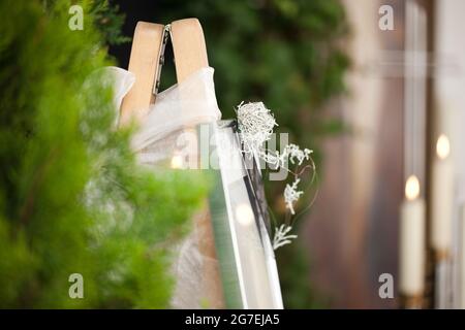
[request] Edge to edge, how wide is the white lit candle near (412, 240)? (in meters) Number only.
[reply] 0.05
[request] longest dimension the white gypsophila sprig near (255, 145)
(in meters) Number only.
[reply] 0.24
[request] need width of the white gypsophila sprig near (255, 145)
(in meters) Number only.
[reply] 0.10
